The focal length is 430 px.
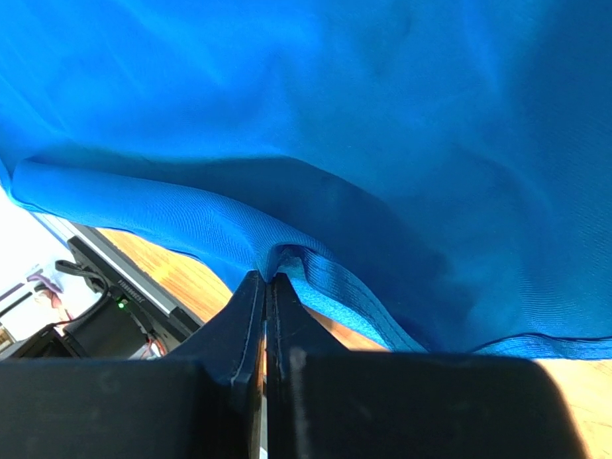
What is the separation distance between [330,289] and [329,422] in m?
0.123

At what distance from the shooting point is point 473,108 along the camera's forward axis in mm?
112

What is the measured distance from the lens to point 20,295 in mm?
634

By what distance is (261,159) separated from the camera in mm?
168

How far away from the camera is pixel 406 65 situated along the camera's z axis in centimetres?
11.4

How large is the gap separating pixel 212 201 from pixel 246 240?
2.2cm

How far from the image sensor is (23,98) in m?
0.253

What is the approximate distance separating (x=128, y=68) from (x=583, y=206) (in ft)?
0.583

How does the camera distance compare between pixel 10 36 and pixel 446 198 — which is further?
pixel 10 36

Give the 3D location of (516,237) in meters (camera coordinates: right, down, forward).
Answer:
(0.059, 0.002, 0.127)

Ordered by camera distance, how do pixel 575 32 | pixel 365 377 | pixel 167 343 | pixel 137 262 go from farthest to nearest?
pixel 167 343
pixel 137 262
pixel 575 32
pixel 365 377

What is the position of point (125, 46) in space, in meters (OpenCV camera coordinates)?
(-0.078, -0.079, 0.176)

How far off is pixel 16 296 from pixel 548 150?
0.744m

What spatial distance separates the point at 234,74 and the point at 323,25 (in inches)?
1.69

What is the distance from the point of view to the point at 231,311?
9.9cm

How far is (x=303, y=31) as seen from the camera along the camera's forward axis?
12.4 centimetres

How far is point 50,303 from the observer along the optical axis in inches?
27.10

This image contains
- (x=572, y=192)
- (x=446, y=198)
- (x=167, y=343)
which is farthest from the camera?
(x=167, y=343)

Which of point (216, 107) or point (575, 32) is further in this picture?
point (216, 107)

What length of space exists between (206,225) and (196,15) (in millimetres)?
77

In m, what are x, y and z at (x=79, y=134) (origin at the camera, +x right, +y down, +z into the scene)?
(-0.132, -0.055, 0.237)

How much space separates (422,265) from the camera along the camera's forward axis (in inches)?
5.97

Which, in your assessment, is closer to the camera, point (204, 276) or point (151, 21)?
point (151, 21)
